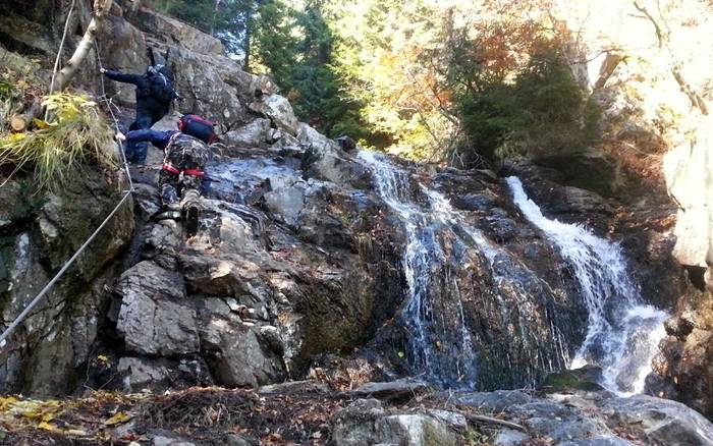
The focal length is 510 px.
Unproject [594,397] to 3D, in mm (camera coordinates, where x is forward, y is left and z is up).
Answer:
(6391, -3008, -2209)

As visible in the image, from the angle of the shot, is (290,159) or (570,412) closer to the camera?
(570,412)

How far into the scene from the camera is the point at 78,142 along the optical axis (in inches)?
206

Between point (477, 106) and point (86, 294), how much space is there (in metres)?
12.2

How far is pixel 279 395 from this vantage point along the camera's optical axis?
4.24 metres

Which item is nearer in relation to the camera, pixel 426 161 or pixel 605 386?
pixel 605 386

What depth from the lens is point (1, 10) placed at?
8539mm

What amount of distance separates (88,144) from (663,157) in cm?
1236

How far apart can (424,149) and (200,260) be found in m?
13.2

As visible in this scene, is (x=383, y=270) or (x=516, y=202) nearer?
(x=383, y=270)

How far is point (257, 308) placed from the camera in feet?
19.8

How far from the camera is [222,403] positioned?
12.1 feet

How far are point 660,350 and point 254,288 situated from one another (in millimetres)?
7092

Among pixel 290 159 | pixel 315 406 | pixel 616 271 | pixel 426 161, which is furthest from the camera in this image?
pixel 426 161

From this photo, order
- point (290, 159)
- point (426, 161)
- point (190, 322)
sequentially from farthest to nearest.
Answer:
point (426, 161)
point (290, 159)
point (190, 322)

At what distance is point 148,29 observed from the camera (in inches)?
676

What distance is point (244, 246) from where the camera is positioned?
7051mm

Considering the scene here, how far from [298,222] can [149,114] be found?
294cm

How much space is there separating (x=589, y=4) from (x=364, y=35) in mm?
9035

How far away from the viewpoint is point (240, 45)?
23922mm

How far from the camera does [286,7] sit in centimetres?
2281

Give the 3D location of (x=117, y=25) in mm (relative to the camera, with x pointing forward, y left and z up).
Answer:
(13820, 6532, 5390)

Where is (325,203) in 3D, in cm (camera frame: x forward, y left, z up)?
(905, 56, 36)
